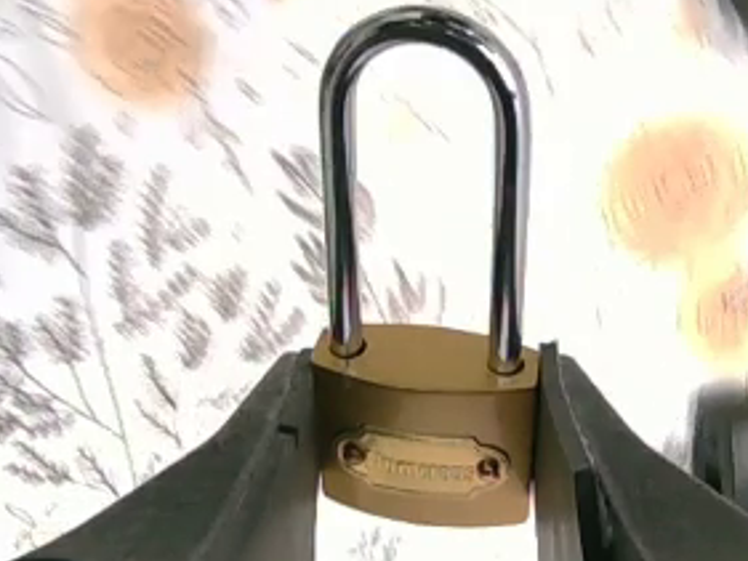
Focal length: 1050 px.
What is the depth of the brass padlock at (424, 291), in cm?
11.8
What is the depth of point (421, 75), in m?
0.256
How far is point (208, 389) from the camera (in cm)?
27.5
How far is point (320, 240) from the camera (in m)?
0.266
